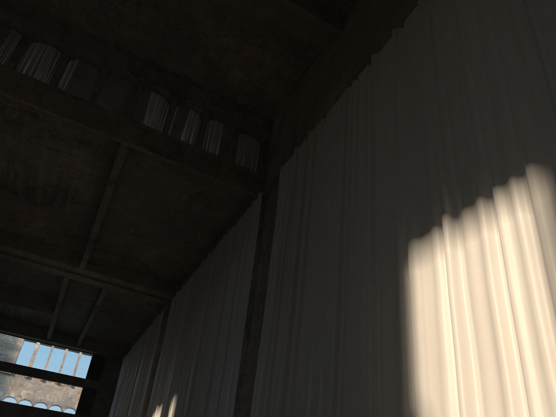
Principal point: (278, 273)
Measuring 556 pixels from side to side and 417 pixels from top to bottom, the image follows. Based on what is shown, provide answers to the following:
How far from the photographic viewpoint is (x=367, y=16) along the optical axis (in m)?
9.63

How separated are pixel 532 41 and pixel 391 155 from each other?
229cm

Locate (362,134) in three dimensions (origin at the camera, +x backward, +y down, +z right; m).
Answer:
(-7.79, -2.26, 1.39)

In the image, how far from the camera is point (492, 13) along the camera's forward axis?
5.65m

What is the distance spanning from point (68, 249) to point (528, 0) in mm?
15451

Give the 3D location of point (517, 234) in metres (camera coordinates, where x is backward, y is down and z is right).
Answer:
(-4.36, -0.35, 2.19)

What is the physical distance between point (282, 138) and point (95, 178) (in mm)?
5263

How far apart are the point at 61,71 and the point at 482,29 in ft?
30.1

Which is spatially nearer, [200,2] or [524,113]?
[524,113]

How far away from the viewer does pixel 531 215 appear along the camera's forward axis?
4335 millimetres

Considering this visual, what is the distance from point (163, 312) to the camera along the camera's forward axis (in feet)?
61.6

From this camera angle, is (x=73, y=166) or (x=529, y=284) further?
(x=73, y=166)

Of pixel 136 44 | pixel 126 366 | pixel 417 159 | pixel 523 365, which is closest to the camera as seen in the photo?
pixel 523 365

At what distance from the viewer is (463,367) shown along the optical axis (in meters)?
4.39

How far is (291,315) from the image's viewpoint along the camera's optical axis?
8137 millimetres

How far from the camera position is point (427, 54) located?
6685mm

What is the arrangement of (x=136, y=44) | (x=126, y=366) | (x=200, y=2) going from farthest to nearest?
(x=126, y=366), (x=136, y=44), (x=200, y=2)

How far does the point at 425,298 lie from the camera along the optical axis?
17.2 ft

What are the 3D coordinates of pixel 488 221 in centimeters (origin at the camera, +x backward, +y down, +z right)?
(-476, -52, 210)

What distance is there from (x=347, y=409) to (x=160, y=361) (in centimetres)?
1171

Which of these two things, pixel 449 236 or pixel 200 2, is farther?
pixel 200 2

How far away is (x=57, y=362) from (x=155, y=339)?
119 ft

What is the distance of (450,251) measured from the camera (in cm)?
501
